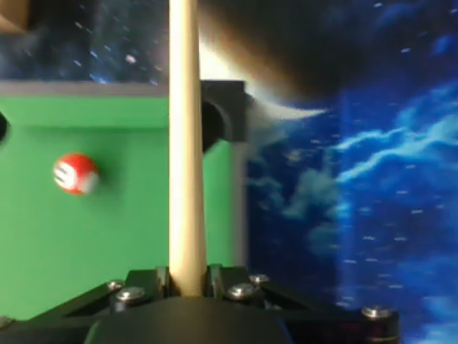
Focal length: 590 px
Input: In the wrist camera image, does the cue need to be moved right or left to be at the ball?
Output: Left.
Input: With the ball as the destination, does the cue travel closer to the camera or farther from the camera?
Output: Farther.
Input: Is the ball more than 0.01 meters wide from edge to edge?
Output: Yes.
